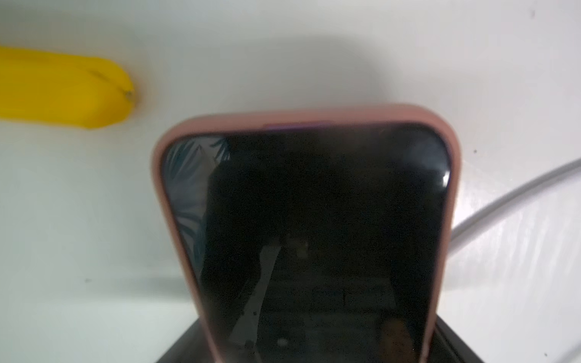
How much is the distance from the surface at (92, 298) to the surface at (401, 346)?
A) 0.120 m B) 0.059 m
A
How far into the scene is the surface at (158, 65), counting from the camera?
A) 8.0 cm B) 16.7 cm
A
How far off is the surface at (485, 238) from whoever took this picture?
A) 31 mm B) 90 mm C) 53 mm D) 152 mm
B
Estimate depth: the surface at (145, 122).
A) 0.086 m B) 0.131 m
A
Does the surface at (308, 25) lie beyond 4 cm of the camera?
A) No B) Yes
B
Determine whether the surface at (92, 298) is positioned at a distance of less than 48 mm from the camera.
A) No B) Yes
A
